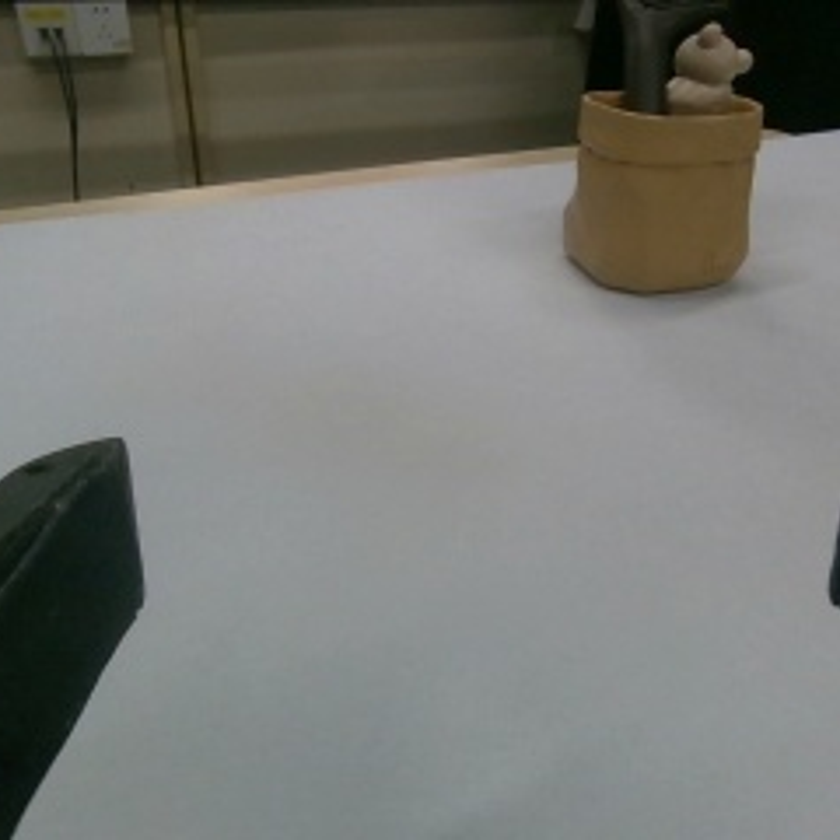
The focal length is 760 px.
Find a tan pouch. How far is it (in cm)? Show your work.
Location: (659, 204)
Endpoints: (648, 293), (670, 116)
Span in pixels = √((670 - 648)² + (293 - 116)²) = 178 px
True span ≈ 7.5 cm
Depth = focal length · true span / span in pixels = 760 · 7.5 / 178 = 32.0 cm
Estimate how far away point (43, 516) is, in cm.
7.6
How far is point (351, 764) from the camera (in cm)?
15.6
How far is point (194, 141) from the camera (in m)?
1.45
